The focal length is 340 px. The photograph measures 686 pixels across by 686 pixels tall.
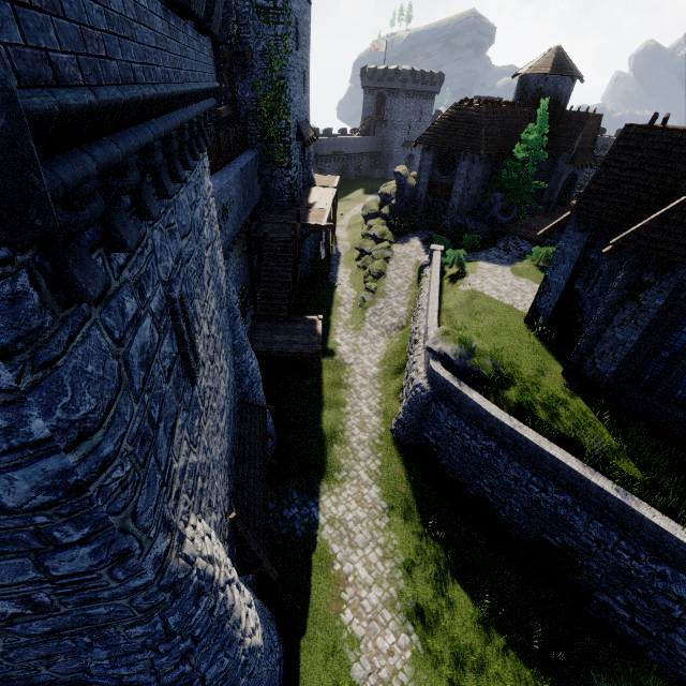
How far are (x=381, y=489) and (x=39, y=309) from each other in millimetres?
15366

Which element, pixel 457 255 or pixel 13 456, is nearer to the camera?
pixel 13 456

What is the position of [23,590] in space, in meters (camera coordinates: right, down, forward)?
(-3.27, 2.53, 3.51)

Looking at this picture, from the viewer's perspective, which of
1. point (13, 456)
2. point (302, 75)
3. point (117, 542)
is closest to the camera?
point (13, 456)

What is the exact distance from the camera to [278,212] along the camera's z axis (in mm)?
26266

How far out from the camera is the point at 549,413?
13.3 meters

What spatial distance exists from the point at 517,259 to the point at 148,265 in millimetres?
27247

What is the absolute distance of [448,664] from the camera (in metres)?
11.0

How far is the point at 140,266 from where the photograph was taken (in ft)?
13.7

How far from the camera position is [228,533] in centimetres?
902

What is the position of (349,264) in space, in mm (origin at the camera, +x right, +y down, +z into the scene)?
(680, -7687, 33469)

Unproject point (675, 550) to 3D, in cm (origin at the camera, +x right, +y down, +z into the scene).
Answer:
(962, 599, 991)

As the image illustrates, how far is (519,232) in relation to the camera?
102ft

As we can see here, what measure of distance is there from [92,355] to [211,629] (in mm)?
5654

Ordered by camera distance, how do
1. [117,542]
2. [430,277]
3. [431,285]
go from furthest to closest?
1. [430,277]
2. [431,285]
3. [117,542]

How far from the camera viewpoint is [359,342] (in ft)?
77.7

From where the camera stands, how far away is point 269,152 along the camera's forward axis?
82.9ft

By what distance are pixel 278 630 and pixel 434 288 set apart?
18.0 m

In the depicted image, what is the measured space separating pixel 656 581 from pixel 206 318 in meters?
14.7

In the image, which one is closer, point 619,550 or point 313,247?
point 619,550

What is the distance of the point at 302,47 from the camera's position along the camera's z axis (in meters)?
26.1

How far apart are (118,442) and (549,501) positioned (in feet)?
44.2

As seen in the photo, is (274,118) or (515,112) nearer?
(274,118)
